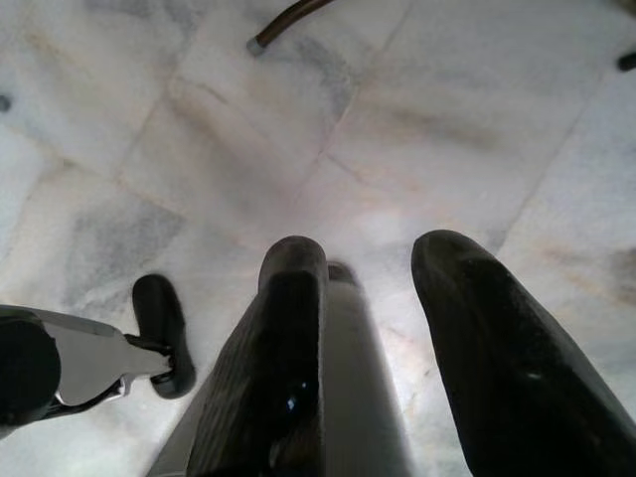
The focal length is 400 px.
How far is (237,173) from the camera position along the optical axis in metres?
0.639

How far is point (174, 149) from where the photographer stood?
644 millimetres

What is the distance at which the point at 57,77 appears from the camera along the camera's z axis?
648 millimetres

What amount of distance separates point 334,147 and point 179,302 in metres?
0.347

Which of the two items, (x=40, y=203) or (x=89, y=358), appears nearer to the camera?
(x=89, y=358)

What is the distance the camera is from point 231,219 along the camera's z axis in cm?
63.6

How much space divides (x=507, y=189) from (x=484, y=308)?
636 millimetres

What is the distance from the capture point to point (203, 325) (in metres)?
0.630

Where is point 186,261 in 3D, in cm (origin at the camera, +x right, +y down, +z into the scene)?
(-20.7, 4.3, 63.4)

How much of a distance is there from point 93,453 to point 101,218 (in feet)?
1.211

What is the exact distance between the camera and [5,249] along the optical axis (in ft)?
2.082

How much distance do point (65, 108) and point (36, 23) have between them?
146 millimetres

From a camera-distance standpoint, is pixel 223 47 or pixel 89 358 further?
pixel 223 47

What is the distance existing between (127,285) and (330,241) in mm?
327

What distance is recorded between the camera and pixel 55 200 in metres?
0.639

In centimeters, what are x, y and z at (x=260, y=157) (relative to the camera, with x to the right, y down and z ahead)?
(-9.0, -12.2, 64.1)

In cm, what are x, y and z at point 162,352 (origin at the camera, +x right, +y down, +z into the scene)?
(-21.1, 16.0, 54.5)

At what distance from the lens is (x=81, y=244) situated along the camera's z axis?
636 mm

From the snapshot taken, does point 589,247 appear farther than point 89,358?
Yes

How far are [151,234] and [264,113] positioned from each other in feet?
0.864

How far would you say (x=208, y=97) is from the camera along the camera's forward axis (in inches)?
25.55
